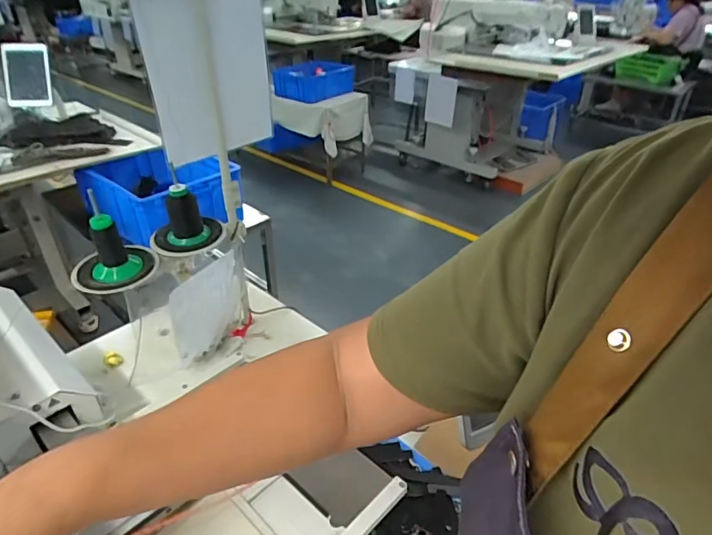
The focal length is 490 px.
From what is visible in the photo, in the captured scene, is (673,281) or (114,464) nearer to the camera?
(673,281)

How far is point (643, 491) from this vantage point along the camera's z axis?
195 mm

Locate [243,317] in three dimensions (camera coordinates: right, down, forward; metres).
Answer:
(-0.244, 0.109, 1.058)

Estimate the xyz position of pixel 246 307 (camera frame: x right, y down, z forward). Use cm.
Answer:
(-23.4, 8.5, 103.8)

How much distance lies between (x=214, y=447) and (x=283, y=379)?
6.8 cm

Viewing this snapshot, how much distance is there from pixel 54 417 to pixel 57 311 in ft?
5.364

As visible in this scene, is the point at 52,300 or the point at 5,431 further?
the point at 52,300

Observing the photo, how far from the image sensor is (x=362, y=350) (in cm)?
35.4

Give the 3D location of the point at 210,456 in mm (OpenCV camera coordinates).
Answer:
(-91, 117, 304)

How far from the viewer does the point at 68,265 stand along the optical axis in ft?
6.685

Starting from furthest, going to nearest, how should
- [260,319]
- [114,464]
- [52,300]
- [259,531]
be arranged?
[52,300] → [260,319] → [259,531] → [114,464]

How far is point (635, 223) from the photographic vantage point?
223 millimetres

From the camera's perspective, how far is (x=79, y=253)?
80.17 inches

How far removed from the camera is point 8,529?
22.5 cm

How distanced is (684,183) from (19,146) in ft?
6.244

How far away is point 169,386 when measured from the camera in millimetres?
912

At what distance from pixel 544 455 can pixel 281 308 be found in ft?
2.912

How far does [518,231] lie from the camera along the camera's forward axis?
0.911 feet

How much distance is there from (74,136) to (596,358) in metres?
2.012

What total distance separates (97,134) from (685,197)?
2041mm

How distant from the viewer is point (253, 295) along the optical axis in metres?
1.074

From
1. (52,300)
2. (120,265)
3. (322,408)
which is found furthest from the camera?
(52,300)

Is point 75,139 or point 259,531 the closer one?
point 259,531
